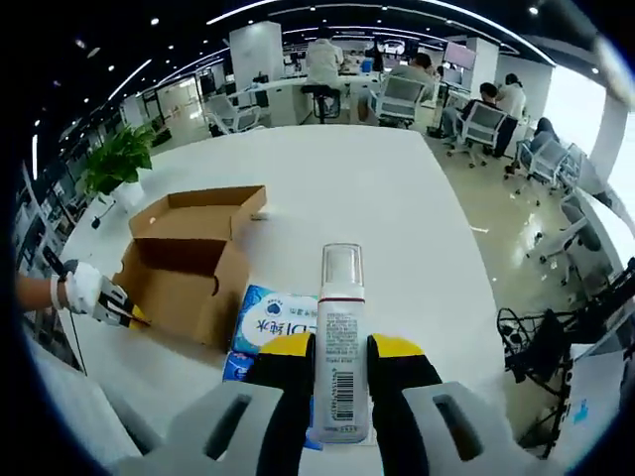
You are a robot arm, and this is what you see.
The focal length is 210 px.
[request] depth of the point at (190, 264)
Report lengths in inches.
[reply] 13.5
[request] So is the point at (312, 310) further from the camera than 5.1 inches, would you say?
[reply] yes
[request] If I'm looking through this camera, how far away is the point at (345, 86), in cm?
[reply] 214.7
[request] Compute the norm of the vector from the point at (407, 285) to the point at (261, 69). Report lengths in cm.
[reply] 548.6
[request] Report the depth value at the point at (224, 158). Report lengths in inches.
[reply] 27.0
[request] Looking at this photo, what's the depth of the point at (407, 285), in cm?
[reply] 32.3
